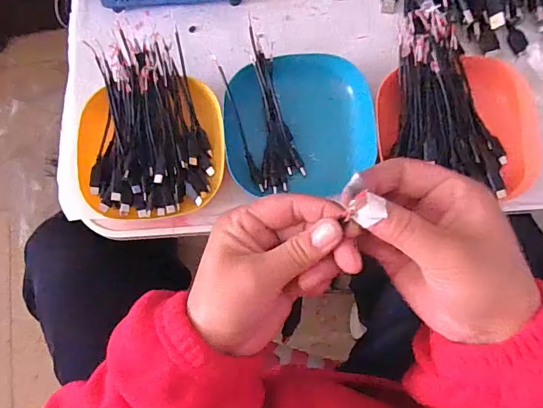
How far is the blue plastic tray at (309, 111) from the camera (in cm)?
42.7
